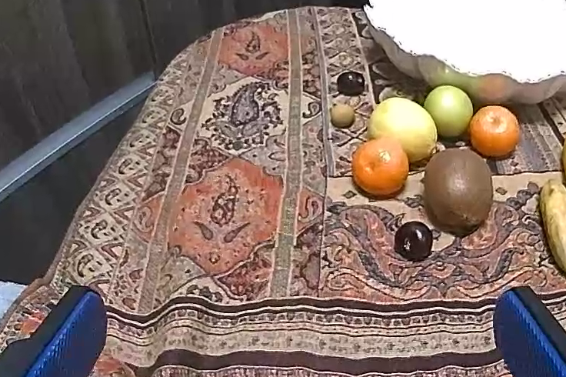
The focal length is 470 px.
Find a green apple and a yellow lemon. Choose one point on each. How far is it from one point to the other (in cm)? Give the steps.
Green apple: at (448, 111), depth: about 42.0 cm
Yellow lemon: at (404, 129), depth: about 39.2 cm
Difference in the image plane: about 5.3 cm
Depth difference = 42.0 - 39.2 = 2.8 cm
Straight-line distance = sqrt(difference in the image plane^2 + depth difference^2) = sqrt(5.3^2 + 2.8^2) = 6.0 cm
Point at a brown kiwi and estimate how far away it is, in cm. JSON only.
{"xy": [457, 191], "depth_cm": 33.2}
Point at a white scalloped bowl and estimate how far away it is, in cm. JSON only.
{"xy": [483, 33], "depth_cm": 57.3}
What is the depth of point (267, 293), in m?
0.319
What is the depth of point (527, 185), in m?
0.383
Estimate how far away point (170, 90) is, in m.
0.534
